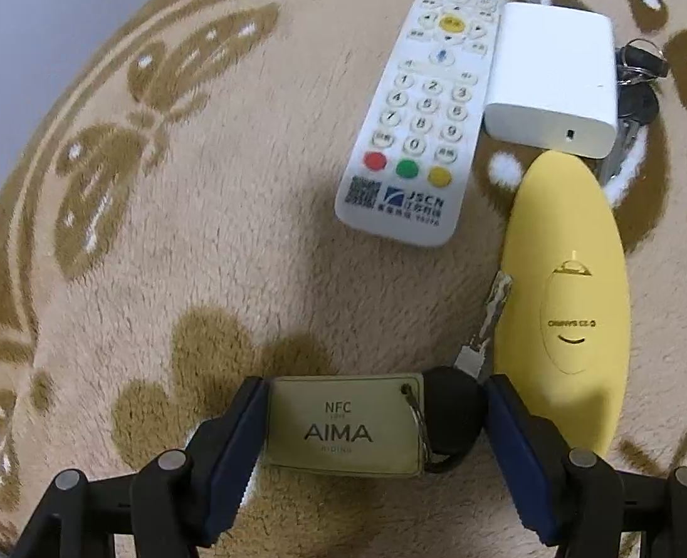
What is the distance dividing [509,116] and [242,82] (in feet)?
0.419

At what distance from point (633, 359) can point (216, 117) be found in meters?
0.212

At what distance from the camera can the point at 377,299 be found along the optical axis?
0.140 meters

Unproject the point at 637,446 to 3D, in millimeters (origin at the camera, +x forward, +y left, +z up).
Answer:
(108, -114, -66)

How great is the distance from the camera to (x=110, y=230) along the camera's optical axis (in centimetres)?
17.1

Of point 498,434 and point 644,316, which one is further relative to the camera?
point 644,316

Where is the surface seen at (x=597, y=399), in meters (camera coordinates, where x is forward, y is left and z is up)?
(0.114, -0.091, -0.044)

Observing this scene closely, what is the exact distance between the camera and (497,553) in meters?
0.111

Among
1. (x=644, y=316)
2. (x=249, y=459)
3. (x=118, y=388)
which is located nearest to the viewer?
(x=249, y=459)

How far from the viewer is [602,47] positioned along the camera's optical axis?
10.9cm

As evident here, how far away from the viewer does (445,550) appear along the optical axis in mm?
115

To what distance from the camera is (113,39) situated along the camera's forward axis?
239 mm

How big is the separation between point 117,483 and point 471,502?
0.378ft

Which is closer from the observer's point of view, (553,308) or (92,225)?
(553,308)

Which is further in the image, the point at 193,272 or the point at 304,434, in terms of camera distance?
the point at 193,272

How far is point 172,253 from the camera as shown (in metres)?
0.159

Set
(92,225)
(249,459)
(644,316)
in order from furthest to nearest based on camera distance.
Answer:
(92,225)
(644,316)
(249,459)

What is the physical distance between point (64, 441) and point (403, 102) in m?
0.229

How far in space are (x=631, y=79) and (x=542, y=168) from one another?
7.2 centimetres

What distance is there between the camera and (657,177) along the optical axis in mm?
128

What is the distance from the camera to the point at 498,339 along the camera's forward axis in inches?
5.02

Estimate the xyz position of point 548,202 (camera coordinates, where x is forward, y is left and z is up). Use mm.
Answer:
(132, -78, 30)
